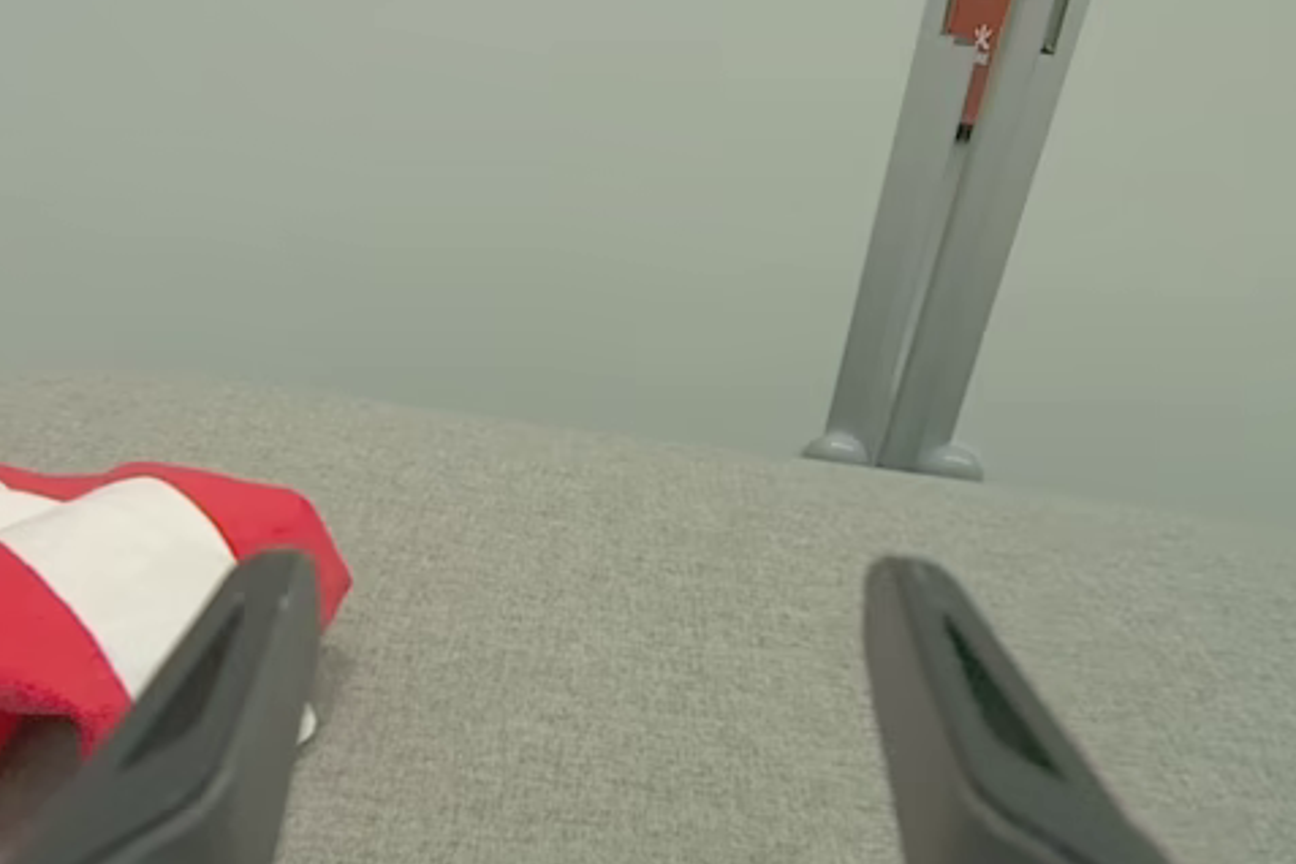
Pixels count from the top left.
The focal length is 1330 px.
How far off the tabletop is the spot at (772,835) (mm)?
It's 0 mm up.
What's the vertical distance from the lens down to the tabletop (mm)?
The camera is at 203 mm.
